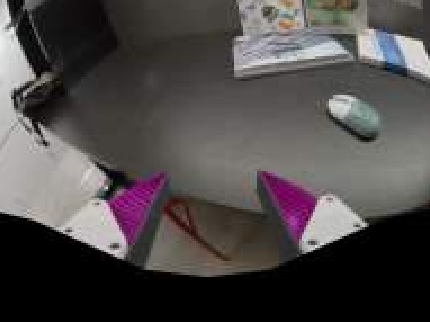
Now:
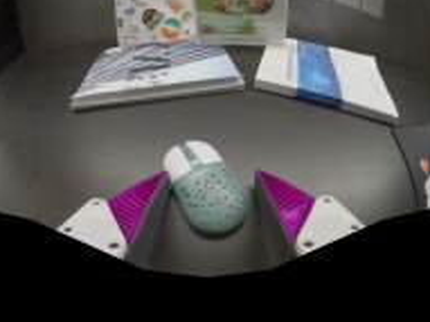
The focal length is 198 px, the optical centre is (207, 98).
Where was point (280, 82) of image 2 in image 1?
[374, 57]
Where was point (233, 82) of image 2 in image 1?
[346, 57]
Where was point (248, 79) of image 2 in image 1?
[354, 56]
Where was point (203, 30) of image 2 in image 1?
[313, 22]
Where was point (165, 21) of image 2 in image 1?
[281, 15]
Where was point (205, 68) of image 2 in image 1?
[327, 49]
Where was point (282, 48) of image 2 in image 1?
[366, 35]
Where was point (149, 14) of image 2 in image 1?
[268, 9]
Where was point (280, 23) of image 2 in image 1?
[363, 17]
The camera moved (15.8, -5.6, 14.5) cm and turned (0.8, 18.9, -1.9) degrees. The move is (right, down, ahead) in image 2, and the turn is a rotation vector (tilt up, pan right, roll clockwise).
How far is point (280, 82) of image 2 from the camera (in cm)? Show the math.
In image 1: (374, 57)
Lens distortion: too large to triangulate
Depth: about 30.5 cm
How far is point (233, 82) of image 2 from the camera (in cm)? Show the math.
In image 1: (346, 57)
Lens distortion: too large to triangulate
Depth: about 32.4 cm
